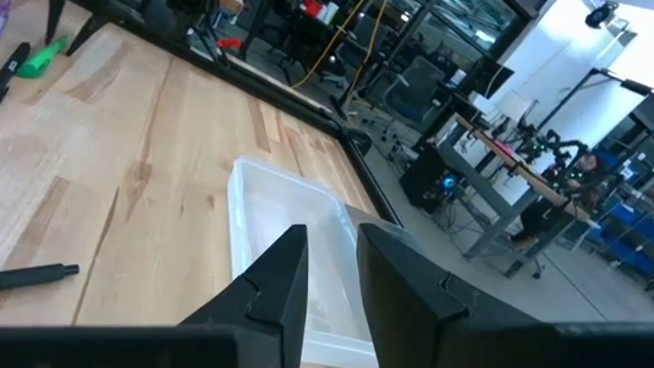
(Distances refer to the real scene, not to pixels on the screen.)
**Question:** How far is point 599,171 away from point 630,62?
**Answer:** Looks like 1.41 metres.

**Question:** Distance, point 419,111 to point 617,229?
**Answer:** About 2.74 metres apart.

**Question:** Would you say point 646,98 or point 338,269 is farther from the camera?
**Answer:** Looks like point 646,98.

